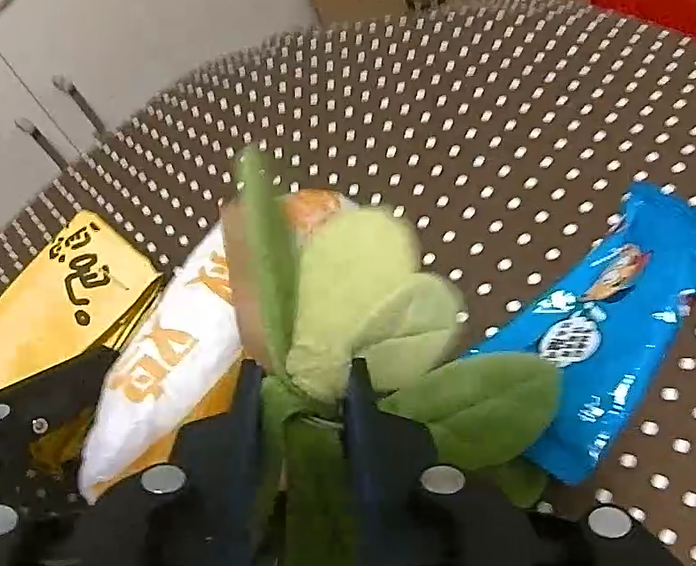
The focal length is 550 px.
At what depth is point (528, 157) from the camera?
0.203 metres

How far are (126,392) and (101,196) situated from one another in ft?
0.584

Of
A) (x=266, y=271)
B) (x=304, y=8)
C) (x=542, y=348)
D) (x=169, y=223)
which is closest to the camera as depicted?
(x=266, y=271)

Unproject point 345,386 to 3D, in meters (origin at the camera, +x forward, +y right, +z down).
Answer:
(0.119, 0.000, 0.023)

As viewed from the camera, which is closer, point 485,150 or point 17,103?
point 485,150

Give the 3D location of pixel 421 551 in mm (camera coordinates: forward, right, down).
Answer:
(71, 11, 38)

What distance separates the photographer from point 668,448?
0.134 meters

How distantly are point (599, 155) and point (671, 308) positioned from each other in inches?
3.06

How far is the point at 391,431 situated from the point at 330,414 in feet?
0.082

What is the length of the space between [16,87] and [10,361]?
0.516m

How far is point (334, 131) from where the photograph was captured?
0.244 meters

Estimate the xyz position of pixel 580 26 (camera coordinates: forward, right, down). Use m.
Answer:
(0.235, 0.119, -0.125)

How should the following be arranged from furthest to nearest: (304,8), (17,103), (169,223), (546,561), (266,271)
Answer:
1. (304,8)
2. (17,103)
3. (169,223)
4. (266,271)
5. (546,561)

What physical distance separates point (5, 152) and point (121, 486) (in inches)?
24.22

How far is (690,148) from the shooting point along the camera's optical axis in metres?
0.183

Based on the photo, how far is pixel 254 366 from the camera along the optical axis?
4.57 inches

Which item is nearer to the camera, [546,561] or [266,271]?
[546,561]

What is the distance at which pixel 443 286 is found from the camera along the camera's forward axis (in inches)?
5.55

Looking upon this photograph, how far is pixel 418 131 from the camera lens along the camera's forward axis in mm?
228

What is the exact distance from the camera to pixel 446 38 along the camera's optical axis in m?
0.257

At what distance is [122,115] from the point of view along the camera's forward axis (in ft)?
2.174

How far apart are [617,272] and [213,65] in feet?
0.887
